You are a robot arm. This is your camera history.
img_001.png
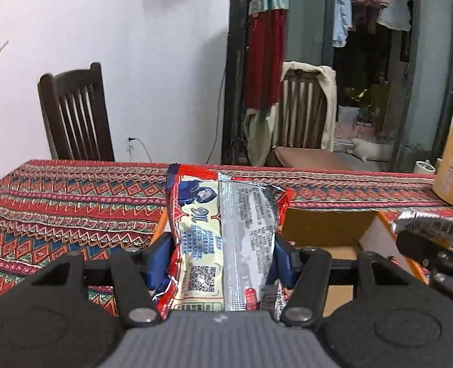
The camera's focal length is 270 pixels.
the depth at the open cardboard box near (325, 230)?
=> about 0.39 meters
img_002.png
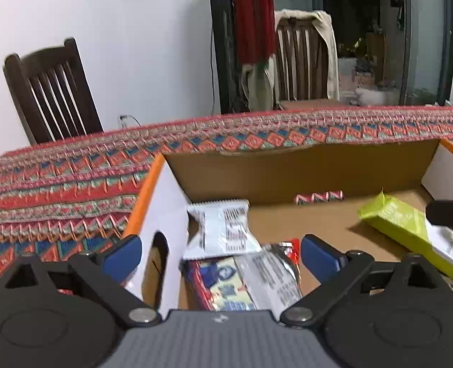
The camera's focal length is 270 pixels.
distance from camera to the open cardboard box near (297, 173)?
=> about 0.26 meters
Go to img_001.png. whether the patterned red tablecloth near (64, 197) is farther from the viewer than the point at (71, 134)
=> no
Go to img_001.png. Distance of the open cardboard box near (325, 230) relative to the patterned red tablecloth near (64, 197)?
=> about 0.49 meters
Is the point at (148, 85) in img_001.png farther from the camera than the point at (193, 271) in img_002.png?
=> yes
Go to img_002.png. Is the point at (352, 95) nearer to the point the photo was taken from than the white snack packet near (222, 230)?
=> no
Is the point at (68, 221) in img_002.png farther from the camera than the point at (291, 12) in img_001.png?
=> no
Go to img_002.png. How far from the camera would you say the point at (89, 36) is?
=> about 0.97 meters
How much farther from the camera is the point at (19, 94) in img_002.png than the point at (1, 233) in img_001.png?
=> 0.18 meters
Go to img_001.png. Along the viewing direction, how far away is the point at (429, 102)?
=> about 1.92 meters
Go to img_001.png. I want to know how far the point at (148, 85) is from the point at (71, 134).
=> about 1.03 meters
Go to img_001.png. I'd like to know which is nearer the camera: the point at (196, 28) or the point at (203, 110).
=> the point at (196, 28)
